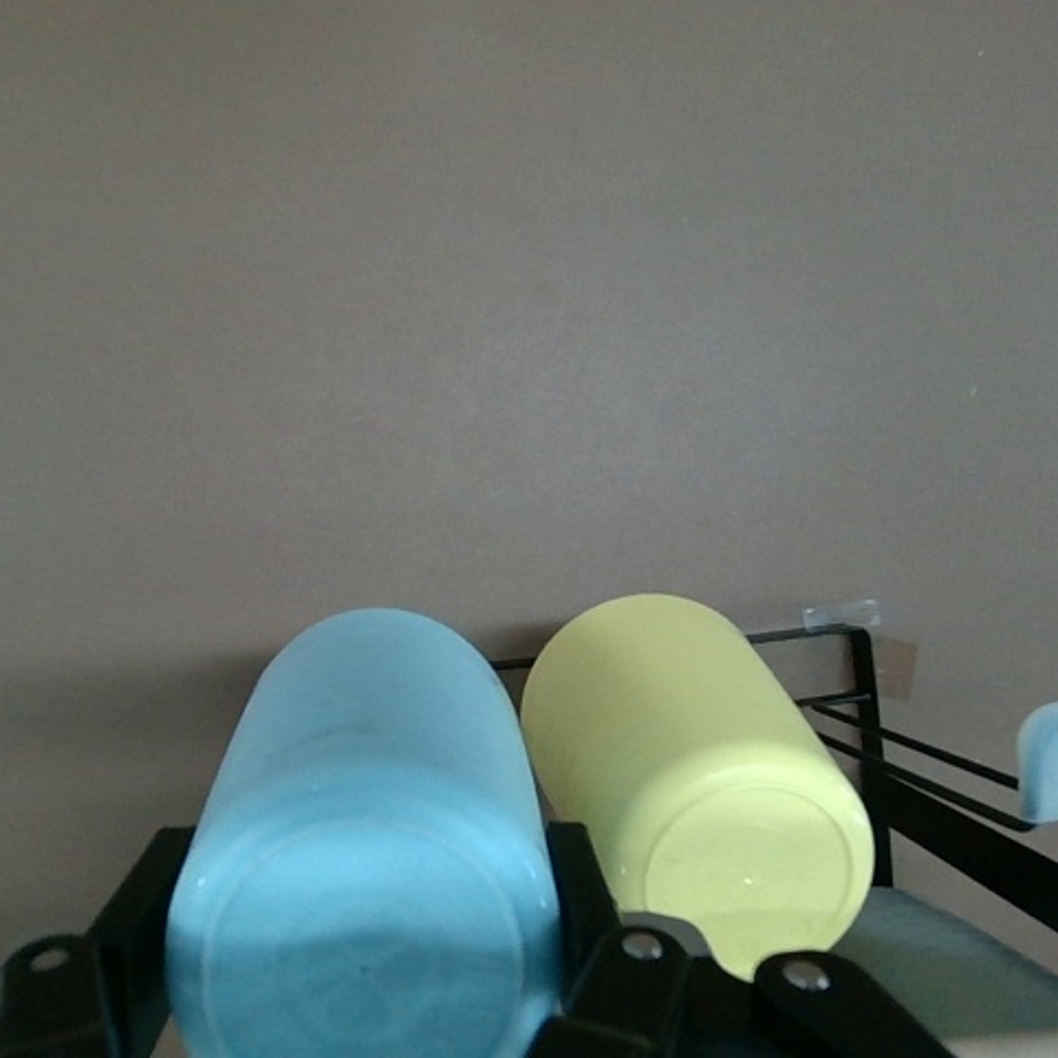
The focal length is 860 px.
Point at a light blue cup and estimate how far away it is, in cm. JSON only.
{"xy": [364, 904], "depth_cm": 11.9}
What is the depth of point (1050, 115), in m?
0.344
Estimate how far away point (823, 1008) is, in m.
0.097
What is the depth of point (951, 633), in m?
0.346
